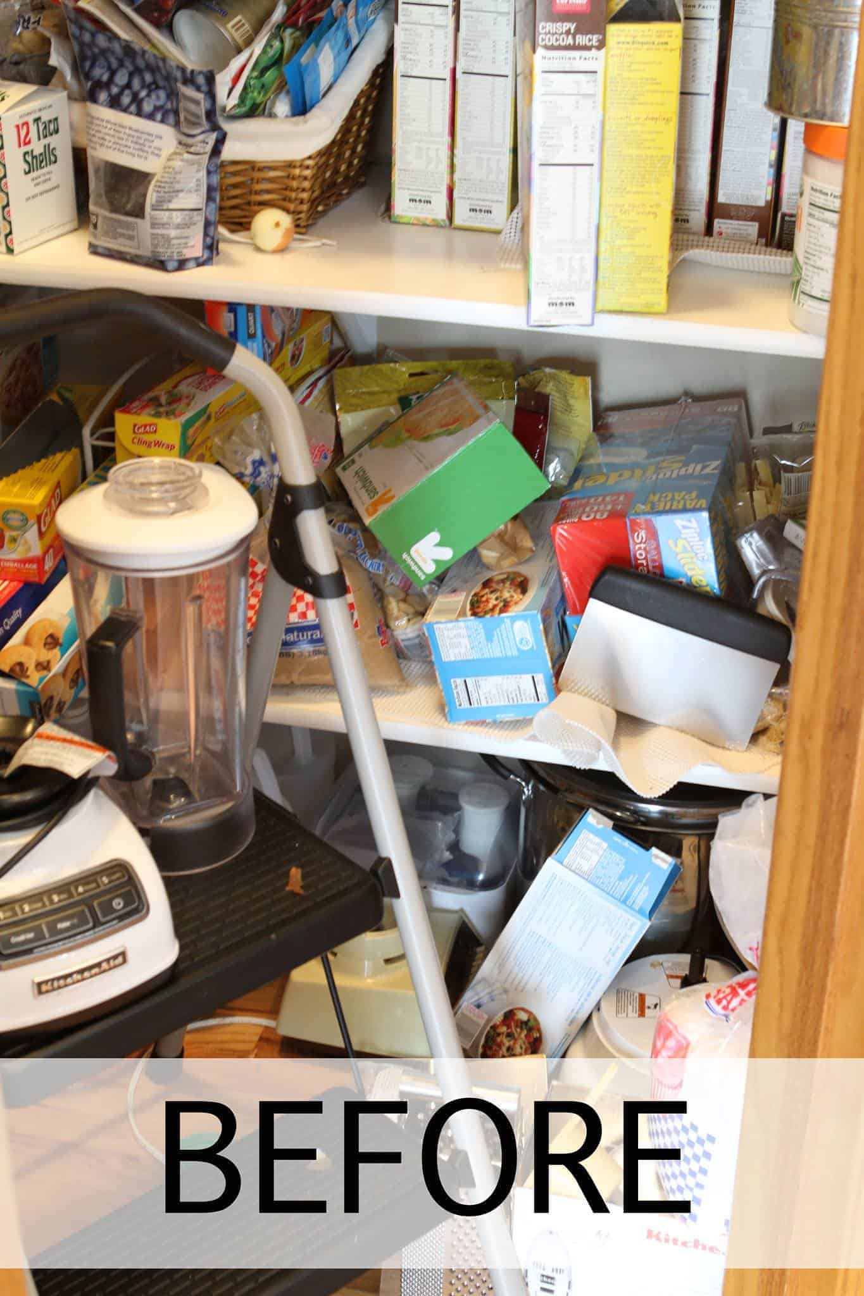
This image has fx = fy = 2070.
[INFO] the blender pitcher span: 0.3 m
